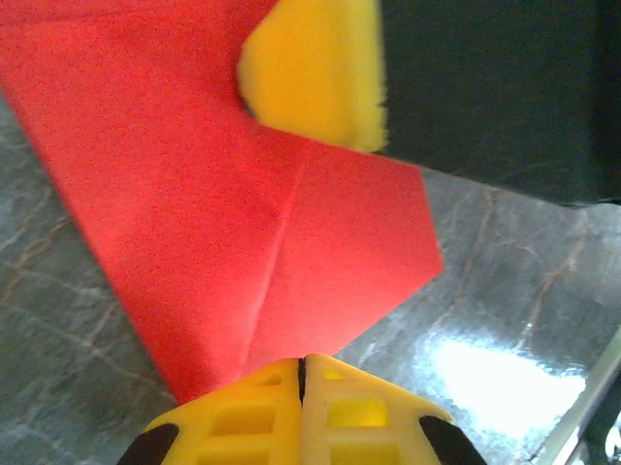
Need depth of point (560, 413) from the camera. In cm, please. Answer: Maybe 20.2 cm.
What's the distance from my viewpoint to point (401, 179)? In cm, please. Answer: Roughly 12.0 cm from the viewpoint.
depth from camera for point (226, 395)
In cm, please. Answer: 7.3 cm, roughly.
Farther one, point (297, 236) or point (427, 373)? Answer: Point (427, 373) is further.
i need the depth for point (63, 269)
In cm, please. Answer: It's about 7.4 cm away.
How much distance separates the camera from point (104, 199)? In cm, please. Answer: 7.6 cm.
Distance, point (427, 373) to point (104, 199)? In cm, please. Answer: Best guess: 12.0 cm.
How much distance lies between point (226, 395) and point (401, 179), point to point? In cm, please. Answer: Close to 8.1 cm.
